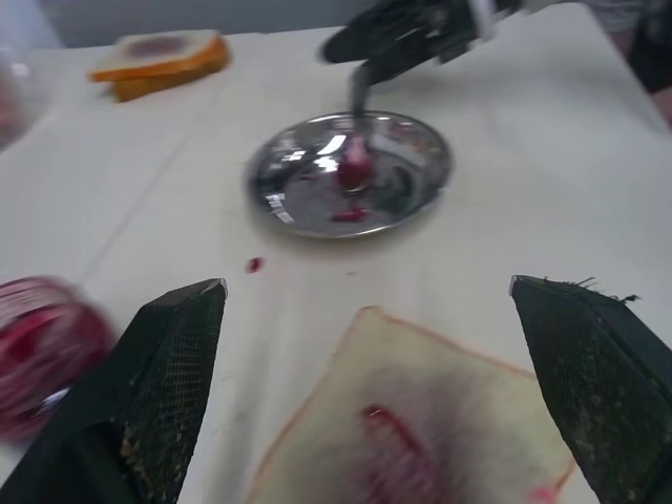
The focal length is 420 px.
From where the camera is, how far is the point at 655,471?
0.059 m

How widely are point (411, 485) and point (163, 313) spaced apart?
0.125m

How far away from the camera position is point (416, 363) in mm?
189

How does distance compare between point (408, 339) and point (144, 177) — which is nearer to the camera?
point (408, 339)

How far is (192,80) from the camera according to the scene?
0.485m

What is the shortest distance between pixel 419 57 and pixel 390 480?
0.903ft

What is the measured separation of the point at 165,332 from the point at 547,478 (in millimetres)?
149

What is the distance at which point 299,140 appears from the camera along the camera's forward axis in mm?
317

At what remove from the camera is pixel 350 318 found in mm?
224

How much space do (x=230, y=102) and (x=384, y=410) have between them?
0.368m

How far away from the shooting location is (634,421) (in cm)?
6.2

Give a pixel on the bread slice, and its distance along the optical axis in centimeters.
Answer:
[420, 440], 16.5 centimeters

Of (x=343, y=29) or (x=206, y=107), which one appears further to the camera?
(x=206, y=107)

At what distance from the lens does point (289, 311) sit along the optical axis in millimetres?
233

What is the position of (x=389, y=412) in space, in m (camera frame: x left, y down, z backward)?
(-0.022, 0.066, -0.175)

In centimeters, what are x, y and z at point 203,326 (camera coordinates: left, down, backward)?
(2.7, 1.5, -8.5)

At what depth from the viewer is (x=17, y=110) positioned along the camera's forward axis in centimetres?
43.1

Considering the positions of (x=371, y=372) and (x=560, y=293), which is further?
(x=371, y=372)
